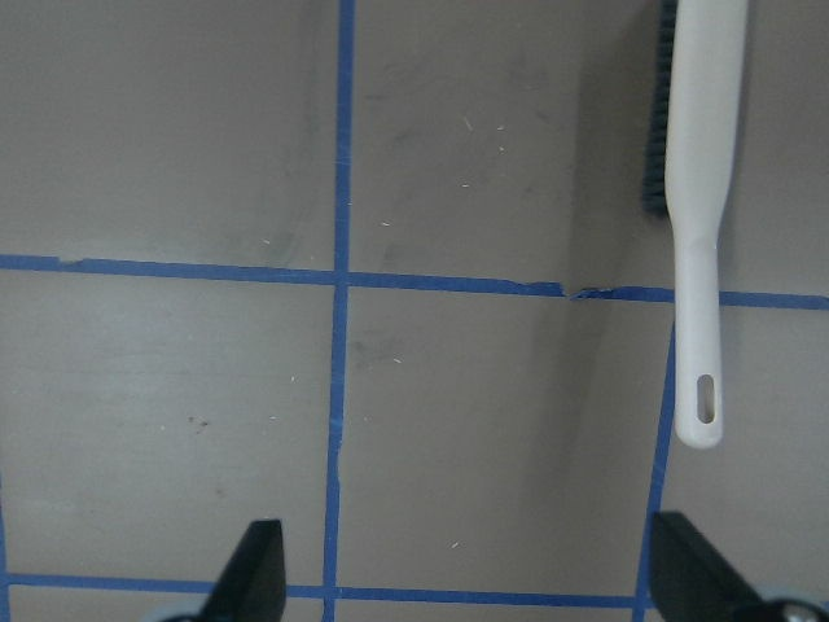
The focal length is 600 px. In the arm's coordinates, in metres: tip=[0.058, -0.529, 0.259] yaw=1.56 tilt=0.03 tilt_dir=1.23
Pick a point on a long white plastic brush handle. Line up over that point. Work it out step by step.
Long white plastic brush handle: at (709, 38)
Spot straight below the gripper: (425, 352)
Error right in the image: about 0.160 m
Error up in the image: about 0.185 m
Image right, in the arm's axes = (cos(yaw), sin(yaw)) = (cos(1.56), sin(1.56)) = (0.011, 1.000)
Image up, in the arm's axes = (-sin(yaw), cos(yaw)) = (-1.000, 0.011)
Move = error right * image right + error up * image up = 0.160 * (0.011, 1.000) + 0.185 * (-1.000, 0.011) = (-0.183, 0.162) m
Target = tip + move = (0.058, -0.529) + (-0.183, 0.162) = (-0.125, -0.367) m
Distance to move = sqrt((-0.183)^2 + 0.162^2) = 0.244 m
Lined up before the move (within 0.02 m)? 0.244 >= 0.02, so no
